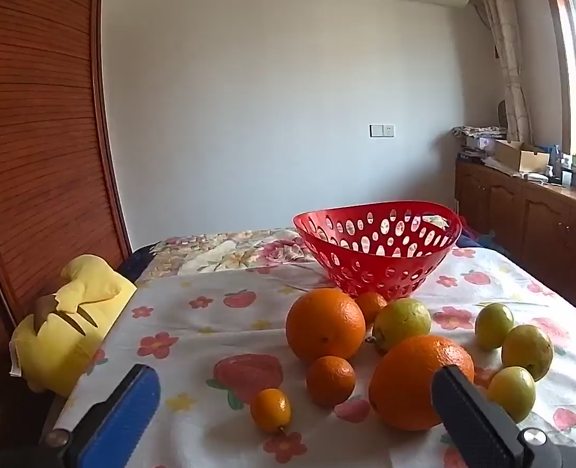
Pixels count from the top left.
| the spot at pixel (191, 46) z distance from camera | 185.1 centimeters |
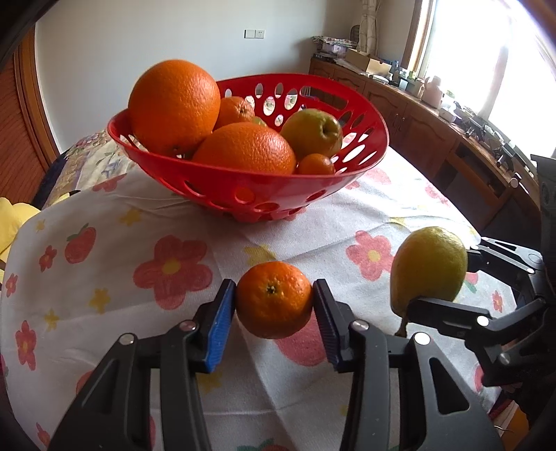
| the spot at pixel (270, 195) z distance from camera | 10.7 centimeters |
